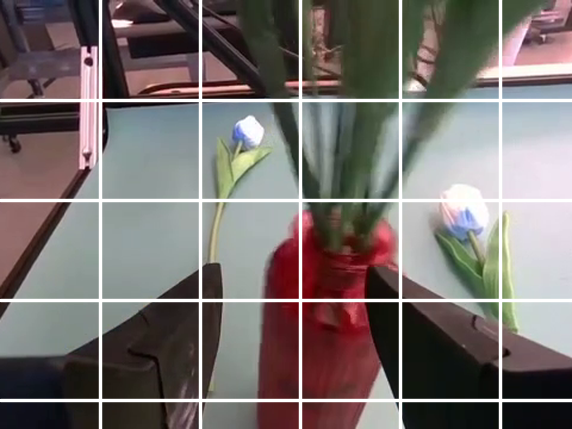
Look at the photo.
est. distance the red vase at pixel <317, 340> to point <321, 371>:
1.6 centimetres
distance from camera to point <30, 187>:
200.0 centimetres
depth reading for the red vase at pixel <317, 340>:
12.4 centimetres
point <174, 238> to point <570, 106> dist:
55.7 centimetres
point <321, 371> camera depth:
13.2 centimetres
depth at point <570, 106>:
54.9 centimetres
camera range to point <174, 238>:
33.0 centimetres
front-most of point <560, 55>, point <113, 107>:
point <113, 107>
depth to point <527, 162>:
43.2 centimetres
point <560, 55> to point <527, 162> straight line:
370.9 centimetres
